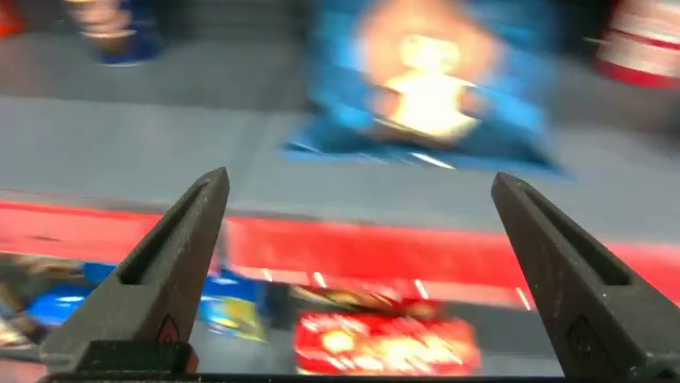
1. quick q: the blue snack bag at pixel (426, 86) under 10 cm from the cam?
no
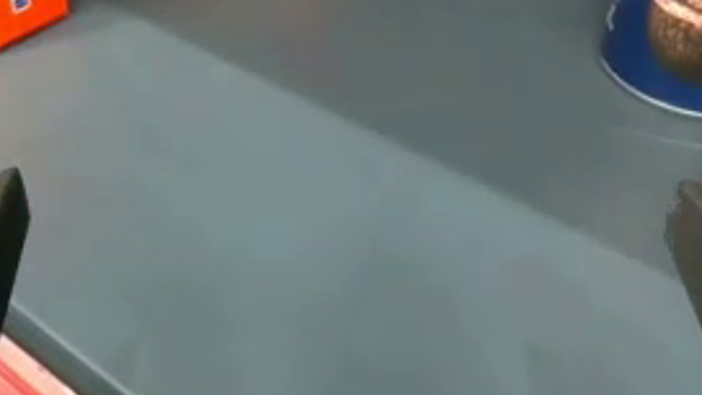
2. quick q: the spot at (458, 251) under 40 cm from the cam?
yes
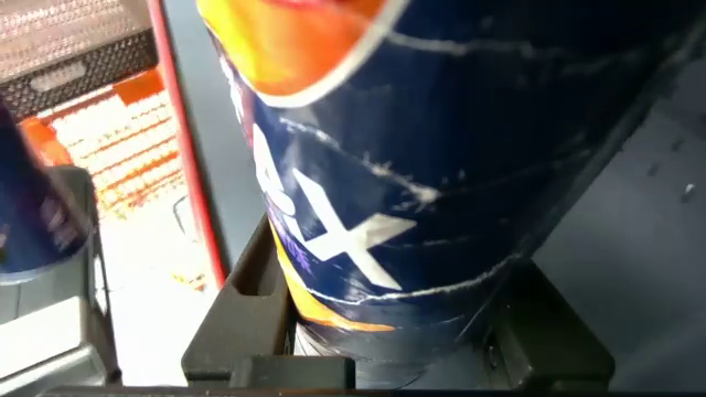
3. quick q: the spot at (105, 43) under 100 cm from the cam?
yes
